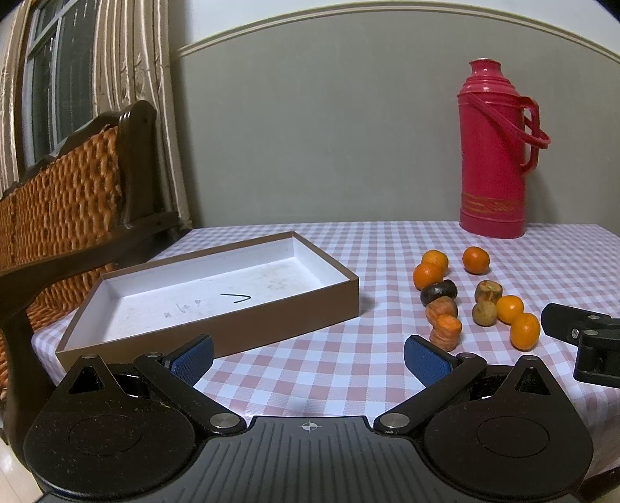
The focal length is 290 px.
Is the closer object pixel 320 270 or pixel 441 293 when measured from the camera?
pixel 441 293

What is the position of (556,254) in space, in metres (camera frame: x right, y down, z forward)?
(0.451, -0.024, 0.386)

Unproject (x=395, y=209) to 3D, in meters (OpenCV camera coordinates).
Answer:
(0.205, -0.138, 0.664)

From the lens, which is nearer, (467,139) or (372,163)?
(467,139)

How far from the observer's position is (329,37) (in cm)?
53.5

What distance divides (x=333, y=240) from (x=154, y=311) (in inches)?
13.89

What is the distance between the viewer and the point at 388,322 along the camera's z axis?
11.52 inches

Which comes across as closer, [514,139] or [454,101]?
[514,139]

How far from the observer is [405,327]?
280 mm

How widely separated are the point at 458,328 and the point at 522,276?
8.20 inches

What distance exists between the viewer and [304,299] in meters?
0.27

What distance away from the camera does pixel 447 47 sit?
1.552 ft

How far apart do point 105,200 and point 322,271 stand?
2.039ft

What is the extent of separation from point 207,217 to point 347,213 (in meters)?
0.40

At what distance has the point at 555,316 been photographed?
119mm

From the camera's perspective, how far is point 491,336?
0.794 feet

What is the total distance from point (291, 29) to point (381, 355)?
74.4cm

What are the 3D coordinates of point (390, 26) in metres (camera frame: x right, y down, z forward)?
(0.191, -0.571, 0.487)

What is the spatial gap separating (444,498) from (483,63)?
65.8 cm

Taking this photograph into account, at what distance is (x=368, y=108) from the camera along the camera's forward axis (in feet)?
1.93

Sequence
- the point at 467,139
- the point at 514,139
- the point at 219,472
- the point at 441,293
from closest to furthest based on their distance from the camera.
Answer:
the point at 219,472, the point at 441,293, the point at 514,139, the point at 467,139

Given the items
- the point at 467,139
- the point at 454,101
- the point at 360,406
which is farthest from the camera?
the point at 454,101

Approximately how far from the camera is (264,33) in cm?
56.0
